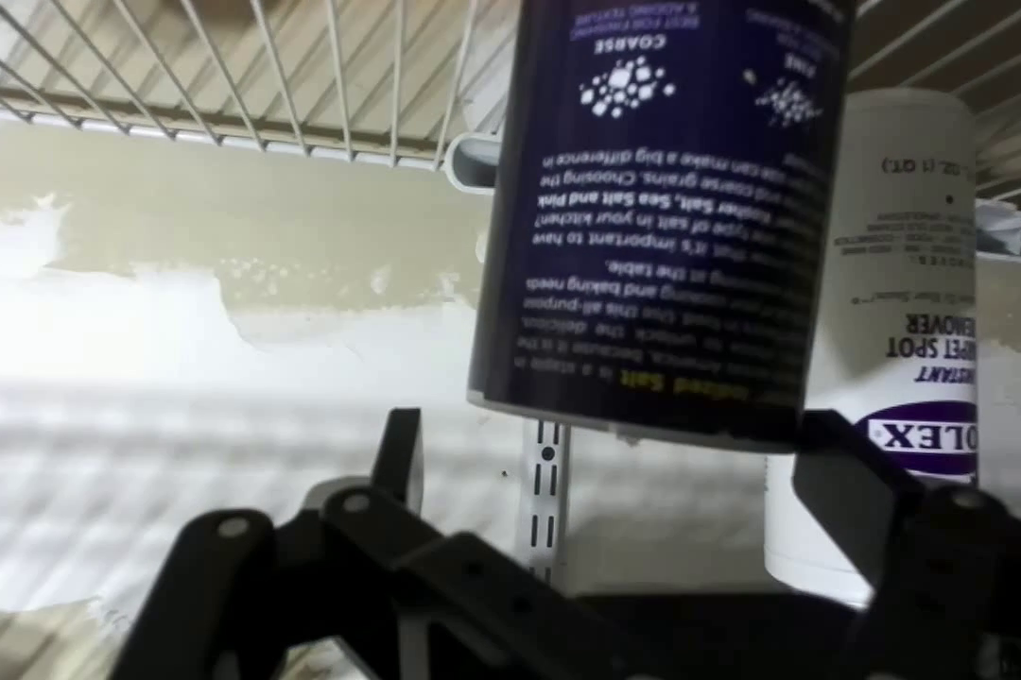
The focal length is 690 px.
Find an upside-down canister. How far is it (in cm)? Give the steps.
Pixel: (665, 228)
Endpoints: (497, 187), (827, 230)
Apparent size = sqrt((827 - 497)^2 + (230 - 187)^2) = 333 px
Real size: about 7.0 cm
Depth = focal length * real size / apparent size = 690 * 7.0 / 333 = 14.5 cm
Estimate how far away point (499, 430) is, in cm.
44.7
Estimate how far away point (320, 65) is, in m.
0.449
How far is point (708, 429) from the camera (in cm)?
13.1
